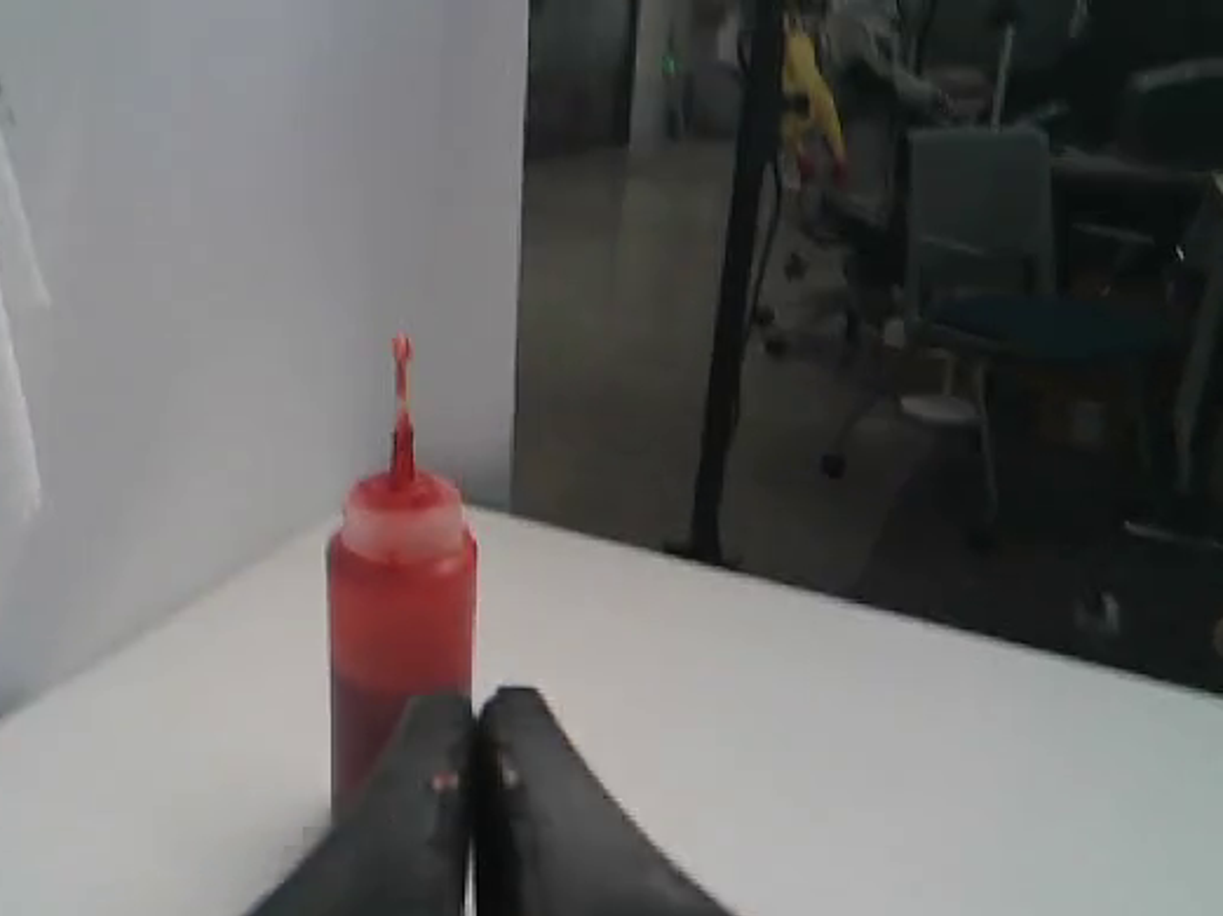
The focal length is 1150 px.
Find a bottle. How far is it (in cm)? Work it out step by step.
Pixel: (404, 607)
Opposite edges: (327, 575), (477, 575)
Size in the image = 477 - 327 = 150 px
Actual size ≈ 6.8 cm
Depth = focal length · actual size / size in the image = 1150 · 6.8 / 150 = 52.1 cm
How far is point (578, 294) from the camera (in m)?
4.439
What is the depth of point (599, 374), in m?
3.666
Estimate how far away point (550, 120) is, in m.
5.284
